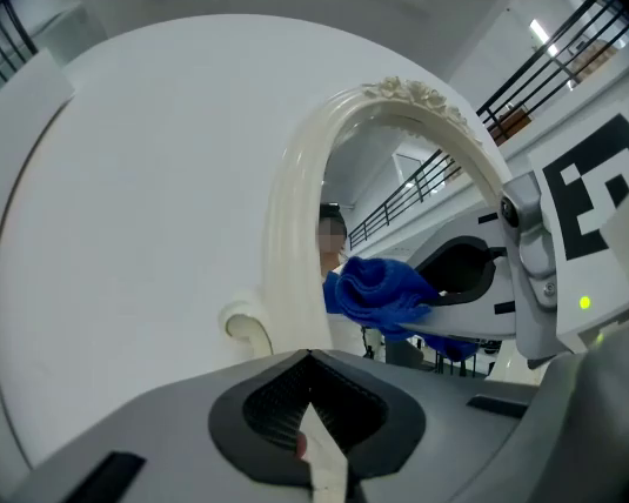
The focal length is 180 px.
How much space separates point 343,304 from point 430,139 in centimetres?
42.5

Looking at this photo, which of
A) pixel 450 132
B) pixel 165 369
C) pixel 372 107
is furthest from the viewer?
pixel 450 132

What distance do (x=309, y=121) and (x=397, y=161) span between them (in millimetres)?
5379

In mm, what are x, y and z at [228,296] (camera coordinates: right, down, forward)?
(-69, 36, 132)

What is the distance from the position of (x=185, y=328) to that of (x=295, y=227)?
0.426 feet

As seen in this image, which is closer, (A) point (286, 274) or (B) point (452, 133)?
(A) point (286, 274)

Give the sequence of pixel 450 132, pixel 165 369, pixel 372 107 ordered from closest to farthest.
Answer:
1. pixel 165 369
2. pixel 372 107
3. pixel 450 132

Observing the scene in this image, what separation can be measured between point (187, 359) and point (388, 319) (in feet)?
0.54

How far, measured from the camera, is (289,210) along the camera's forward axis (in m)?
0.15

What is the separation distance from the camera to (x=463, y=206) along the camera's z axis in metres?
2.31

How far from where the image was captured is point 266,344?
0.407ft

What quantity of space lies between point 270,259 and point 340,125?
18.6 centimetres

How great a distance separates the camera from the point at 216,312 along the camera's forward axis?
12.7 cm

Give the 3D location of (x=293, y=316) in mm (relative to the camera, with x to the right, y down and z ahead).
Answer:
(-16, 51, 132)

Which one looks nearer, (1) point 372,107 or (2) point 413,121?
(1) point 372,107

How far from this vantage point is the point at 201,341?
0.12 metres

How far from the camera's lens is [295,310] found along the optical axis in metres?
0.13

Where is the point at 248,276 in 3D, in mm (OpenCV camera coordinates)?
(-54, 20, 138)

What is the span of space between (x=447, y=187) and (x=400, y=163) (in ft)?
7.50

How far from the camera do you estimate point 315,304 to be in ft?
0.45

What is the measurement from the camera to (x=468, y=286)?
0.433ft

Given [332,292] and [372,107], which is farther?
[372,107]

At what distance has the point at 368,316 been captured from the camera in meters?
0.11
